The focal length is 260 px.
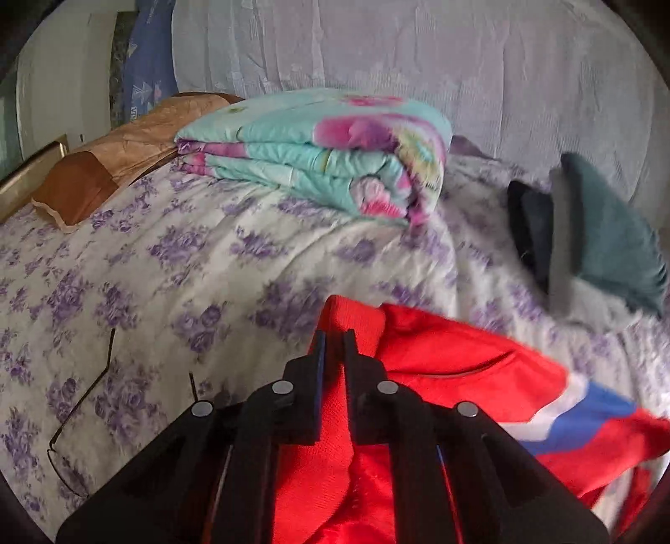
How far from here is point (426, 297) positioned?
210mm

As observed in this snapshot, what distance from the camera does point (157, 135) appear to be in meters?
0.365

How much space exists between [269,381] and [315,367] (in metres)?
0.080

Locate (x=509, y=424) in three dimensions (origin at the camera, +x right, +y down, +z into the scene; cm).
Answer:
(12.9, 10.9, 13.1)

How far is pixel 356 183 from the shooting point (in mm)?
278

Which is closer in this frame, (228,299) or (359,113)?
(228,299)

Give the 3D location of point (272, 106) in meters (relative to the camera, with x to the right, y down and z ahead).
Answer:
(-0.098, -0.272, 0.346)

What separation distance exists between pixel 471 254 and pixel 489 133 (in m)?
0.441

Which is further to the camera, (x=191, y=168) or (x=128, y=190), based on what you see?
(x=191, y=168)

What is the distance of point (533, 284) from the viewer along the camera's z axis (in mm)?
264

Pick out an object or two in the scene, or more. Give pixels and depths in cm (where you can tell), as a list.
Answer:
- folded floral quilt (327, 155): 28.7 cm
- red pants (440, 364): 13.0 cm
- bedspread (176, 268): 20.8 cm
- brown pillow (105, 167)

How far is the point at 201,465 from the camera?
0.045 m

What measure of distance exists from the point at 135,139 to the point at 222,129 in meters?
0.208

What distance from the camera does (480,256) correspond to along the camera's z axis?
28.3 centimetres

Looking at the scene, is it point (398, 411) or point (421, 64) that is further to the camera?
point (421, 64)

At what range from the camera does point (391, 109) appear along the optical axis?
35.5cm

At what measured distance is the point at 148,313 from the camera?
17.0 centimetres

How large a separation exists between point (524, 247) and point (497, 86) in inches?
16.72
